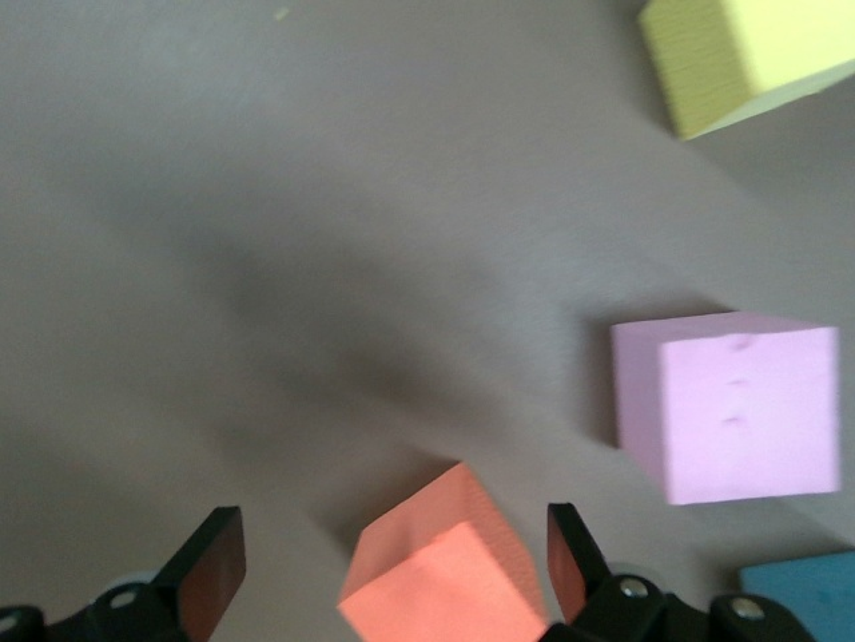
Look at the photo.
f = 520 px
[request] To slide the pink block at (728, 395) toward the orange block at (444, 571), which way do I push it, left or right, from the camera's view?
[reply] left
[request] Sweeping a vertical line from the image's left edge toward its right, would it reach the orange block at (444, 571) before the pink block at (728, 395)?
[reply] yes
